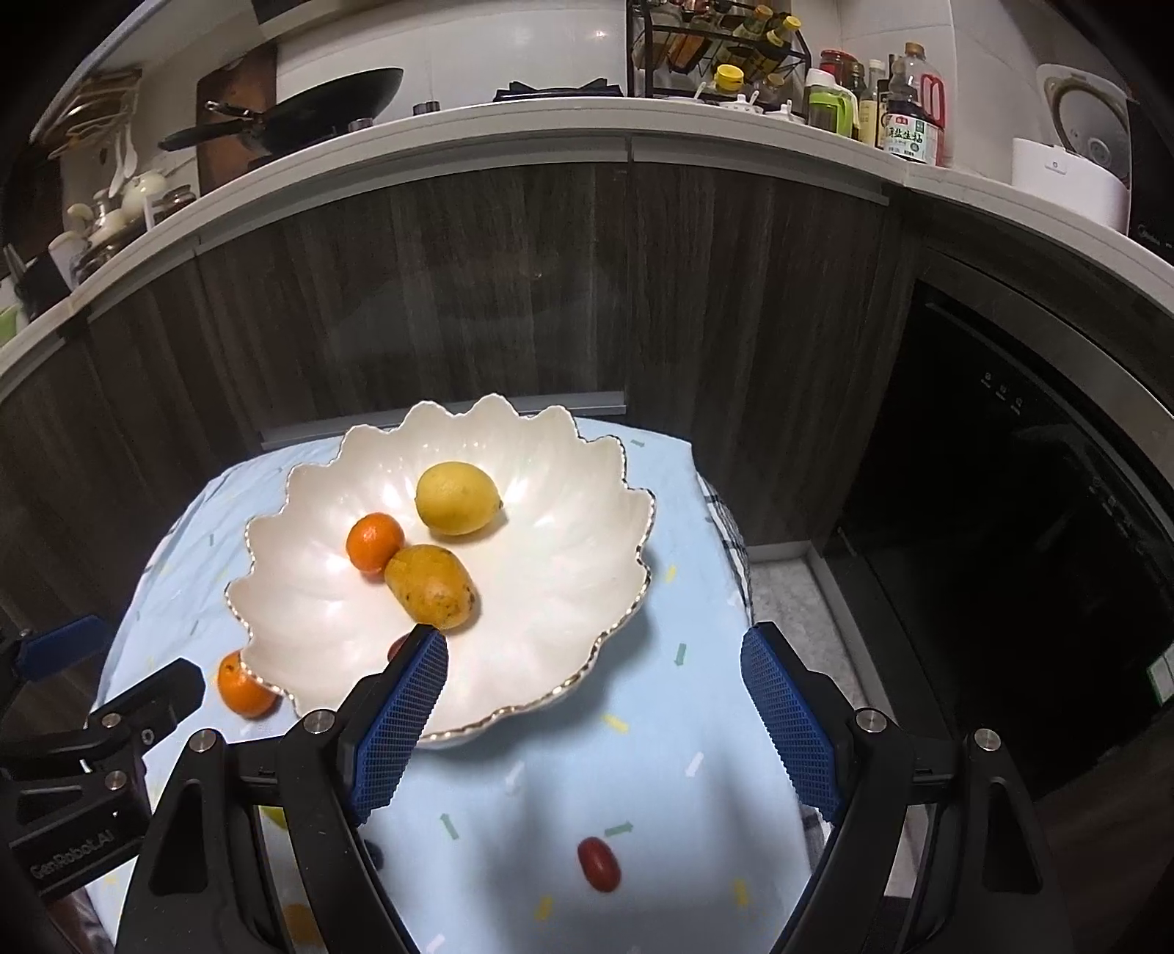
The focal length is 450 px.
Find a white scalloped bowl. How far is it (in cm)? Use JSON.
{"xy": [560, 574], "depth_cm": 30.9}
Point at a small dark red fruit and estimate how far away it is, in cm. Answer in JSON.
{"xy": [601, 869], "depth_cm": 16.4}
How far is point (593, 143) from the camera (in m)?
0.381
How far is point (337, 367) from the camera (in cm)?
53.4
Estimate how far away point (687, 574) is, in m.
0.306
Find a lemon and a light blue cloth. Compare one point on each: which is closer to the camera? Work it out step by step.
Lemon: pixel (458, 498), depth: about 30.6 cm
Light blue cloth: pixel (682, 763), depth: about 21.2 cm
Depths: 21.2 < 30.6
Closer to the camera: light blue cloth
